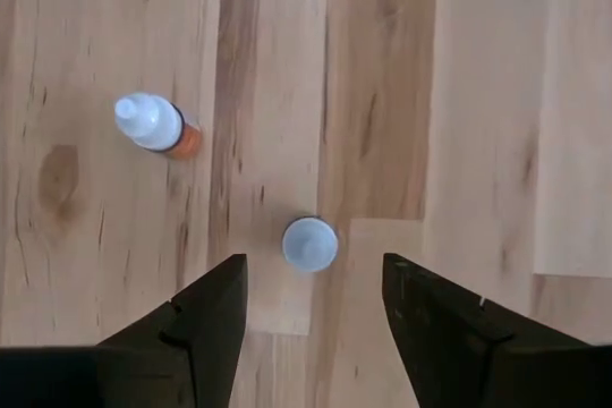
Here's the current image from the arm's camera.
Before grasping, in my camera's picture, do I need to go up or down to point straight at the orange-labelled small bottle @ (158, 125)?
up
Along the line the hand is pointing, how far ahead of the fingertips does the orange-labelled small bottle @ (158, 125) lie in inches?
0.8 inches
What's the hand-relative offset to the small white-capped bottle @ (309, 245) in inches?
0.1 inches to the left, then 0.2 inches up, then 0.1 inches forward
